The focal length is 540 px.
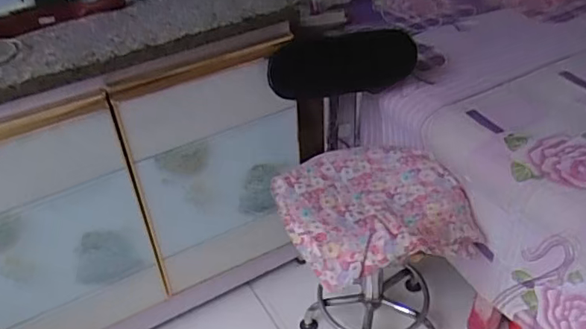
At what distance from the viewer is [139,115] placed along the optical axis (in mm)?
1038

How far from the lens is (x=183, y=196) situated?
4.042ft

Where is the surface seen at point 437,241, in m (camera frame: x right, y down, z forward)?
(0.279, 0.149, 1.048)

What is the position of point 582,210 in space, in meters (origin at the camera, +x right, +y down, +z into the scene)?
(0.495, 0.078, 0.927)

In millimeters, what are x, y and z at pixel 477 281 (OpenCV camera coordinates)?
(419, 267, 1232)

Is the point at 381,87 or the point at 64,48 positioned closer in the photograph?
the point at 64,48

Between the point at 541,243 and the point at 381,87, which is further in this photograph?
the point at 381,87

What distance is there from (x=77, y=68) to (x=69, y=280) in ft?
1.67

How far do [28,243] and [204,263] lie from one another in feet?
1.44

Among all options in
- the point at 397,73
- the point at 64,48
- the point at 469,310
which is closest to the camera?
the point at 64,48

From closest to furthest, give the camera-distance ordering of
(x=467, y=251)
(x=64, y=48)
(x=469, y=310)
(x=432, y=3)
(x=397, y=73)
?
(x=64, y=48), (x=467, y=251), (x=397, y=73), (x=469, y=310), (x=432, y=3)

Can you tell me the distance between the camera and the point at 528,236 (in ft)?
3.46

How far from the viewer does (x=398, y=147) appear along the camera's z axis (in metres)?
1.25

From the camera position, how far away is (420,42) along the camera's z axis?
138.6 centimetres

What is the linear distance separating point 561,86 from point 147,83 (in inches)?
36.10

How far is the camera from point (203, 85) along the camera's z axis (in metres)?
1.07

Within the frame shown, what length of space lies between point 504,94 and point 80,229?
3.201 feet

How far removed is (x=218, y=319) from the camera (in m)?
1.47

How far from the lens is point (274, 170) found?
131.3 centimetres

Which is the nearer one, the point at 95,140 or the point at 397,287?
the point at 95,140

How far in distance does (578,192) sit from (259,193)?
70.2 centimetres

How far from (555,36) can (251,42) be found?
0.87 meters

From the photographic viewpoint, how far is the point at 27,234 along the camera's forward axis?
1066 millimetres
